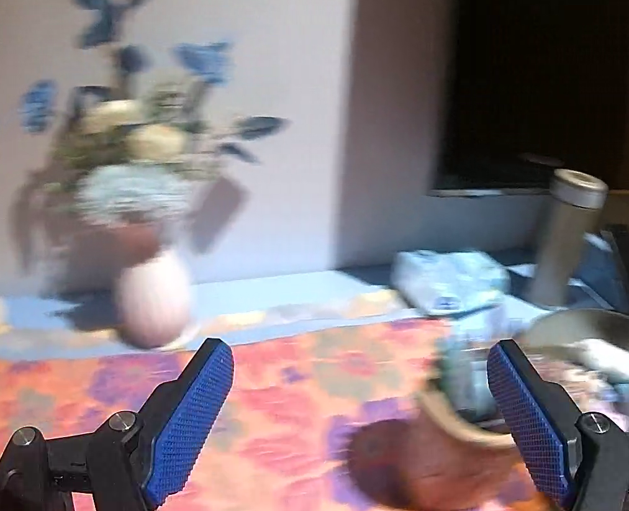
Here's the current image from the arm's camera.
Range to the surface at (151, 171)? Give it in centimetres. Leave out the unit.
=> 32.6
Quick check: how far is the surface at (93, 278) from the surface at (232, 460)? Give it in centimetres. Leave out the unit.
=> 36.7
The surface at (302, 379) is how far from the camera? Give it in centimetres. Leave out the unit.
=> 39.0
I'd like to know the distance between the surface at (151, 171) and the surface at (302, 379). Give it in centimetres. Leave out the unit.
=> 25.8
